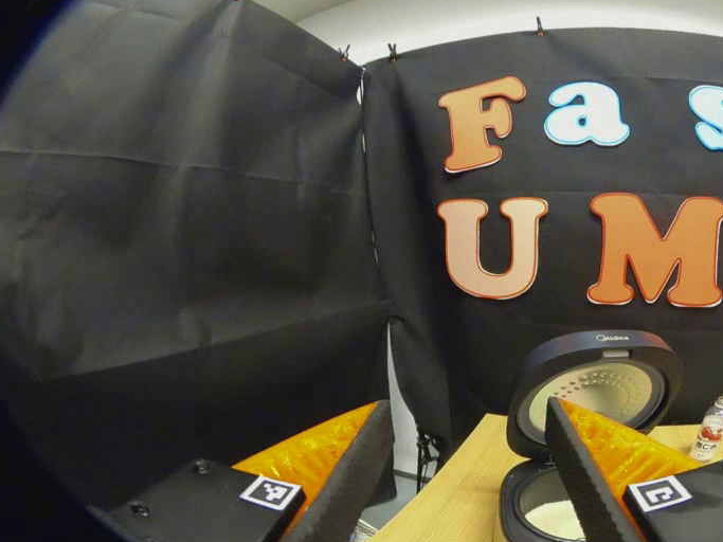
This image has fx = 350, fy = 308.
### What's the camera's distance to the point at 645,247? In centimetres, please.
55.8

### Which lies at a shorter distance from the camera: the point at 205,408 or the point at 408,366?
point at 205,408

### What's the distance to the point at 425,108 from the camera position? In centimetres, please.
85.8

